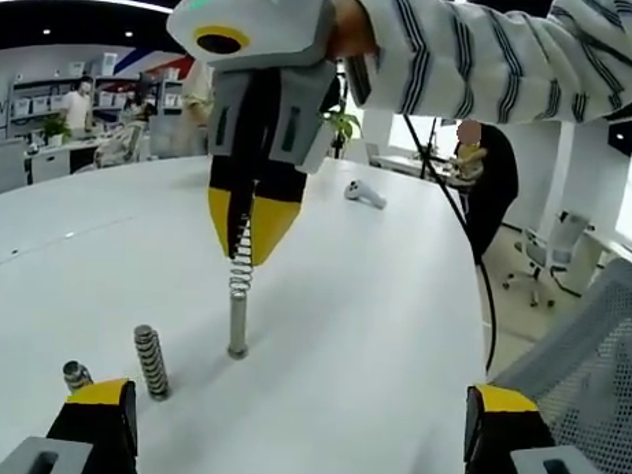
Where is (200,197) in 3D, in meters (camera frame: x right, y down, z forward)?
(-0.257, -0.090, 0.610)

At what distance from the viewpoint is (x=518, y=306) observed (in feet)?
6.513

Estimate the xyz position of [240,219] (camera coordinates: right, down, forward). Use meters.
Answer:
(-0.050, -0.012, 0.188)

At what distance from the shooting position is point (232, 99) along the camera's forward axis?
0.545 ft

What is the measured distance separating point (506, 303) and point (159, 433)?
258.3 centimetres

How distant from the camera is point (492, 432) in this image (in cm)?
6.2

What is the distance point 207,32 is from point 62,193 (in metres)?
0.745

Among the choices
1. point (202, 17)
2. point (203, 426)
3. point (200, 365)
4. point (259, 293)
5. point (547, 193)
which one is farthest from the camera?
point (547, 193)

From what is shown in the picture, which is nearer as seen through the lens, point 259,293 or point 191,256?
point 259,293

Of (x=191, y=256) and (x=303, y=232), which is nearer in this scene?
(x=191, y=256)

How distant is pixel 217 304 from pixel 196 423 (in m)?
0.137

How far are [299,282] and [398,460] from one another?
22.9 centimetres

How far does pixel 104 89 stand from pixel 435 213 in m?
5.931

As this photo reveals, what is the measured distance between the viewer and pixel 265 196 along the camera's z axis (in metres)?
0.167

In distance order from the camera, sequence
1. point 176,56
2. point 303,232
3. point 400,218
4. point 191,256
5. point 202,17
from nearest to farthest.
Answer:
1. point 202,17
2. point 191,256
3. point 303,232
4. point 400,218
5. point 176,56

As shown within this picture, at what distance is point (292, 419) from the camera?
163 mm

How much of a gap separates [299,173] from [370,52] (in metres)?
0.107

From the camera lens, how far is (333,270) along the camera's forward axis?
381 mm

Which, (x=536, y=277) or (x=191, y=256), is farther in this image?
(x=536, y=277)

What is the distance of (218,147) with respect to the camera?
6.91 inches

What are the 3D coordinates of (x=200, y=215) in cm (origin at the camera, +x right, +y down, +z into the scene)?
(-21.1, -4.1, 50.4)

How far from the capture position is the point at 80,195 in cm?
53.8

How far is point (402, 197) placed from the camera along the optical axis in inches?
38.49
